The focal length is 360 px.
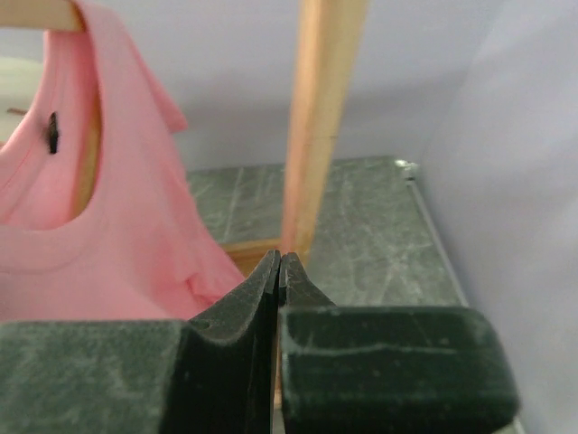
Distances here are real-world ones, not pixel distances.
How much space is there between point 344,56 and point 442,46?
1.561 ft

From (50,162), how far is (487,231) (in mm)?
581

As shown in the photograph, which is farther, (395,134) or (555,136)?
(395,134)

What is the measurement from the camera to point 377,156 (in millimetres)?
755

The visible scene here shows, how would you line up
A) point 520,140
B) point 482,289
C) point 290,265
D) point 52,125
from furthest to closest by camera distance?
point 482,289, point 520,140, point 52,125, point 290,265

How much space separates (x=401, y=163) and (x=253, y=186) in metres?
0.319

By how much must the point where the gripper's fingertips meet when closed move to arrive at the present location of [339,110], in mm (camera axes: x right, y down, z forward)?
(25, -70, 32)

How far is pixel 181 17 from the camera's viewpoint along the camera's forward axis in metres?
0.464

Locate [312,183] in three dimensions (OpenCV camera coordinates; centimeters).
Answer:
(1.1, -2.0, 22.8)

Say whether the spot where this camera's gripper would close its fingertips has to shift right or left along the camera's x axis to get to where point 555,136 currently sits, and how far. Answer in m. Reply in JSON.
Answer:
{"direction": "right", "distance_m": 0.321}

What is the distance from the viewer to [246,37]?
499 mm

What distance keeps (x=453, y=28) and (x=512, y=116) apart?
15.6cm

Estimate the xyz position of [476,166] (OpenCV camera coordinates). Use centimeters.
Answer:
(29.6, -7.8, 57.9)

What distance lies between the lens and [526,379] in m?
0.513

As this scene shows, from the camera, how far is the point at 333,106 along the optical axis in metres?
0.178

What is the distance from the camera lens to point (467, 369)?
1.21 inches

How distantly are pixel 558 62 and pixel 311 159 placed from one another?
0.398 m

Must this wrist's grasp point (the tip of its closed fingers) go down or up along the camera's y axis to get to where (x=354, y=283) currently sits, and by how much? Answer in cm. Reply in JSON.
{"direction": "down", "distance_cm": 9.8}

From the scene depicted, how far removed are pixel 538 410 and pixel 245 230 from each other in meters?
0.519

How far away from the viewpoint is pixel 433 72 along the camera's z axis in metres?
0.581

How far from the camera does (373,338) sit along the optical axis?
33mm

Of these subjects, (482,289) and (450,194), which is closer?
(482,289)

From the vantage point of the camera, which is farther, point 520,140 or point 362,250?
point 362,250

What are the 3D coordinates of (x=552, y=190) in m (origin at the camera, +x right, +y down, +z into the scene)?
(0.323, -0.030, 0.442)

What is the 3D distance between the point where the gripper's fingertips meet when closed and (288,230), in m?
0.149

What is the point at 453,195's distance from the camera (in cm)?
65.0

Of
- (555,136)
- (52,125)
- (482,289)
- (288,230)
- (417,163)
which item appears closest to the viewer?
(52,125)
